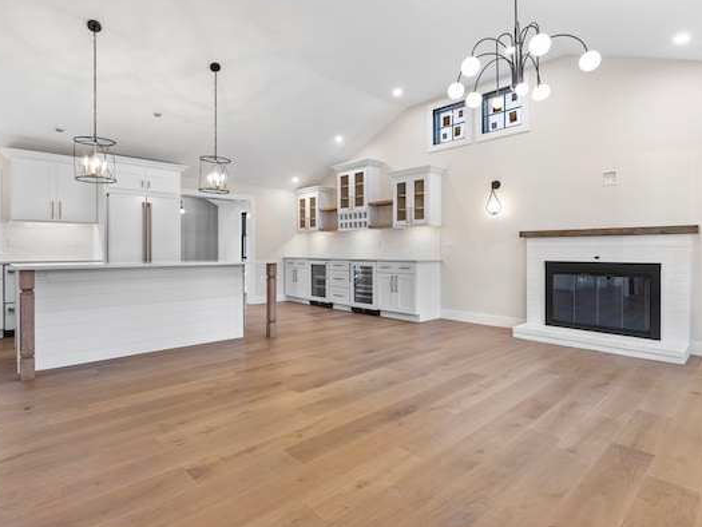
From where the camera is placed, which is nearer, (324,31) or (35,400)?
(35,400)

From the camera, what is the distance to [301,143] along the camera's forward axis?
6978 mm

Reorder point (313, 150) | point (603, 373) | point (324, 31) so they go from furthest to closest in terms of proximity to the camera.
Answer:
point (313, 150)
point (324, 31)
point (603, 373)

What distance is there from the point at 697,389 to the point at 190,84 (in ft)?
19.8

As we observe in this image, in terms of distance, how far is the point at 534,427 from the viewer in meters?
2.39

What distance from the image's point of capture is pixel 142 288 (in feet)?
13.1

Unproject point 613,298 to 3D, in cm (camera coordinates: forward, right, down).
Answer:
(447, 293, 40)

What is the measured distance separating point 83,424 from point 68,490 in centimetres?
77

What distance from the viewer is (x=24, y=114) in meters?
4.81

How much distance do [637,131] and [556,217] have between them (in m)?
1.20

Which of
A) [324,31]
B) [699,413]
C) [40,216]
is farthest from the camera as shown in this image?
[40,216]

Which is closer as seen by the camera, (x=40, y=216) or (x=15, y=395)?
(x=15, y=395)

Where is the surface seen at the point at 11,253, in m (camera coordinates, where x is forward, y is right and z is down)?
(5.28, -4.59, -0.13)

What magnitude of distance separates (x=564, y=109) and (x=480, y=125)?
3.76 feet

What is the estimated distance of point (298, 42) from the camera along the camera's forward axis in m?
4.63

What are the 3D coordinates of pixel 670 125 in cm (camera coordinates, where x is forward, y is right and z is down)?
(422, 334, -145)

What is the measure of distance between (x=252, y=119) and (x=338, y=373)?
4315 mm

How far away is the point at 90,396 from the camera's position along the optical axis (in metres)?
2.82

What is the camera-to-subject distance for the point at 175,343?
423cm

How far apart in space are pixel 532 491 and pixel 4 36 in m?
5.69

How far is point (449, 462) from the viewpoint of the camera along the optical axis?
198 cm

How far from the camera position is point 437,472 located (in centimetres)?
188

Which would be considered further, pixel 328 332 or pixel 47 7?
pixel 328 332
